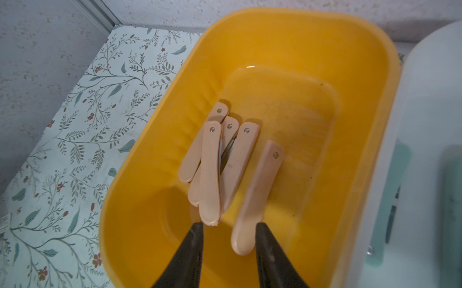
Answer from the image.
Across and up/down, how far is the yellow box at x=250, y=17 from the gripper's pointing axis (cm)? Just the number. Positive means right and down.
[+2.0, -11.9]
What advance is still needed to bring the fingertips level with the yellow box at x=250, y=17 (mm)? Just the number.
134
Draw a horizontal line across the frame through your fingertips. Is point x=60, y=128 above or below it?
above
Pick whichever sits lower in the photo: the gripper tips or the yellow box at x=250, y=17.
the gripper tips
